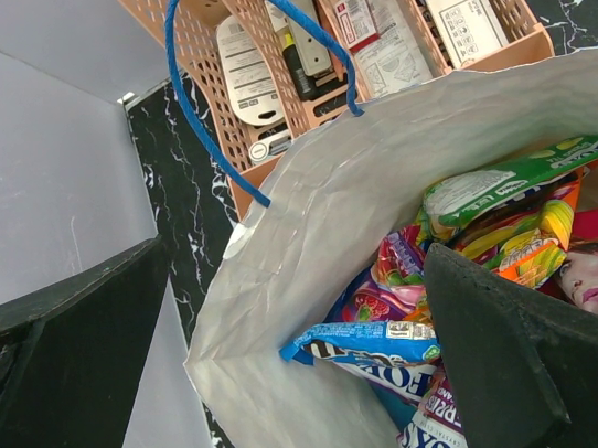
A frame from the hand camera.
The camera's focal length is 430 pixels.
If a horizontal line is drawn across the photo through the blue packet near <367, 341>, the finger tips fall above it.
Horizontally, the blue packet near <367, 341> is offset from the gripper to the right.
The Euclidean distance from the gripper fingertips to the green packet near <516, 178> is 0.204 meters.
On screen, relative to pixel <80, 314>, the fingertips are higher.
